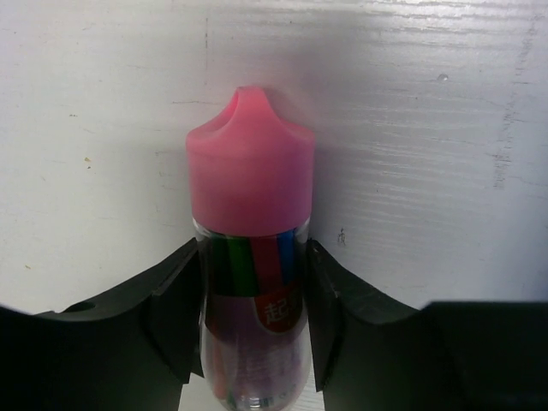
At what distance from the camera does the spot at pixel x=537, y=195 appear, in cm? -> ~12.3 cm
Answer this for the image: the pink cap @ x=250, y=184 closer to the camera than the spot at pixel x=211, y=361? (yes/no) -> Yes
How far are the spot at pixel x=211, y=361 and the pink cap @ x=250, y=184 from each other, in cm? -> ~7.8 cm
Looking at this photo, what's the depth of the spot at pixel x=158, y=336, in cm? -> ~8.2 cm
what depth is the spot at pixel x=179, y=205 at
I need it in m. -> ~0.151 m
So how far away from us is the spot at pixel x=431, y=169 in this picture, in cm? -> ~12.5 cm
